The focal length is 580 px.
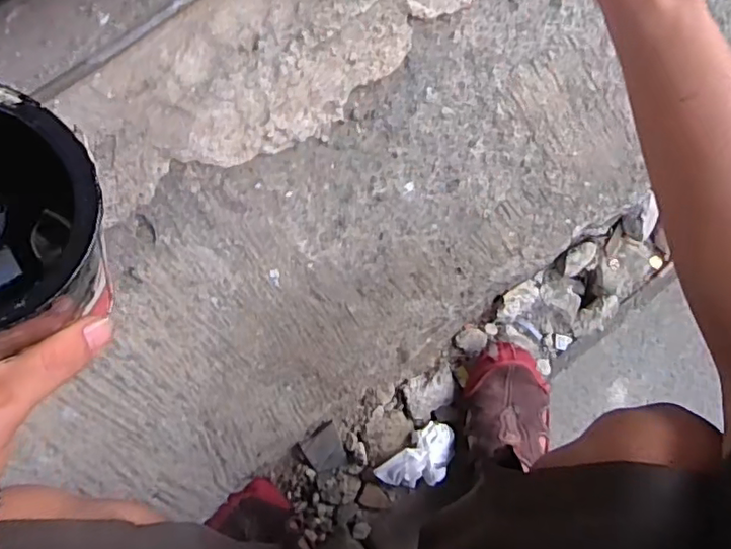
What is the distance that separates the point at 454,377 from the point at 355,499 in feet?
0.607

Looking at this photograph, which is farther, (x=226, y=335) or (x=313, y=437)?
(x=313, y=437)

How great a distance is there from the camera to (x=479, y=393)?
664 mm

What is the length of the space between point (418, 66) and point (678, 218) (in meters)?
0.252

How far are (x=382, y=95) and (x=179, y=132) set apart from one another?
16.9cm

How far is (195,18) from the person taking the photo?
1.359ft

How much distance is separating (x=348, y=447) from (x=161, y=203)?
358 mm

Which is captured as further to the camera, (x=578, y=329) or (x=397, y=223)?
(x=578, y=329)

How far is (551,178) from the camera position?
56.8 centimetres

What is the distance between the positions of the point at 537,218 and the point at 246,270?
29.3 centimetres

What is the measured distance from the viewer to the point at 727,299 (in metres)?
0.312

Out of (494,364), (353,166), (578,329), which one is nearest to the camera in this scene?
(353,166)

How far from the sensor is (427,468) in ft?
2.164

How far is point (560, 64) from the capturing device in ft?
1.738

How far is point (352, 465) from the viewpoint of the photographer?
66.8cm

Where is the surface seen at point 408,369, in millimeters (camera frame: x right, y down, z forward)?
(50, 110, 671)

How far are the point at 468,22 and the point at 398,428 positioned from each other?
1.434 ft

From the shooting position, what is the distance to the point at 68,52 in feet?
1.347

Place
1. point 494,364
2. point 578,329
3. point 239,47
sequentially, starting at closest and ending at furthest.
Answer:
point 239,47
point 494,364
point 578,329

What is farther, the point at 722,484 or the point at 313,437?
the point at 313,437

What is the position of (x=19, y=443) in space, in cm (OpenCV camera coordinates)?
(-28.6, 13.9, 47.7)

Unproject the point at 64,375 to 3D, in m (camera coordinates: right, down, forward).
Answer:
(-0.126, 0.042, 0.241)

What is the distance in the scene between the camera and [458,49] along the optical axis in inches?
19.53
